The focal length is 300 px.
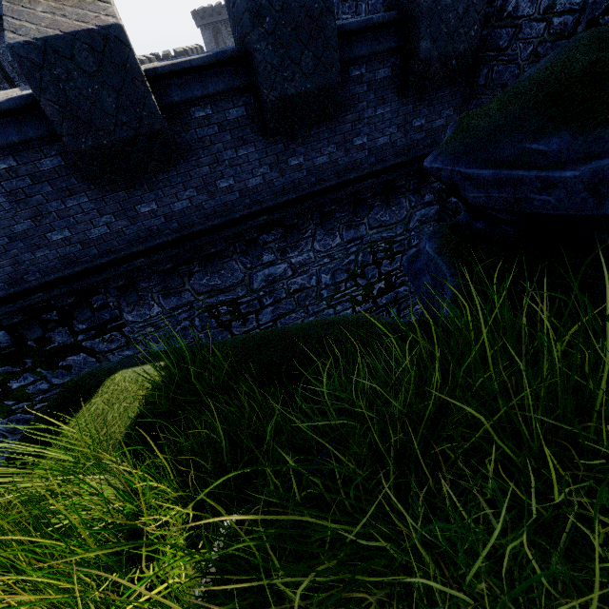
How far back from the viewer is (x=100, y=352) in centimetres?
752

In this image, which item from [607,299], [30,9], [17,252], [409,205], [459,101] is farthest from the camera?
[409,205]

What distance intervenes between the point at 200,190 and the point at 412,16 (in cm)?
484

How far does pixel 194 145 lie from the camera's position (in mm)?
5336

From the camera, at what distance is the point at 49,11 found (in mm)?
3912

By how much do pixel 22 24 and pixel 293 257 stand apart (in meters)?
5.86

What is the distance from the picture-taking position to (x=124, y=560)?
6.66ft

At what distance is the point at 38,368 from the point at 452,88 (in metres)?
11.3

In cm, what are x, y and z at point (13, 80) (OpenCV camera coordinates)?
(-2236, -1724, 2342)

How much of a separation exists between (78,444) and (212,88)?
5291 millimetres

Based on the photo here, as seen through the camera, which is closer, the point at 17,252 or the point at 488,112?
the point at 488,112

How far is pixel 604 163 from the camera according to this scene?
263 cm

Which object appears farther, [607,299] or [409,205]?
[409,205]

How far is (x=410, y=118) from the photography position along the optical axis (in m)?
6.65

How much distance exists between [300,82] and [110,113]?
2.89 meters

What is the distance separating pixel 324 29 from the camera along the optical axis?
15.4 ft

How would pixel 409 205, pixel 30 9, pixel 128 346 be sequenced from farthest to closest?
pixel 409 205 > pixel 128 346 > pixel 30 9

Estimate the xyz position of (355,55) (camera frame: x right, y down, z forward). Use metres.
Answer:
(0.91, -4.44, 5.44)

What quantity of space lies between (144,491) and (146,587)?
0.63m

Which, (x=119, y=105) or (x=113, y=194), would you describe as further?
(x=113, y=194)

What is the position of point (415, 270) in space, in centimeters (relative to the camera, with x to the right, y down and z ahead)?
(173, -53, 474)

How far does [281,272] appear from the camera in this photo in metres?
8.29

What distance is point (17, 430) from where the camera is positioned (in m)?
7.88
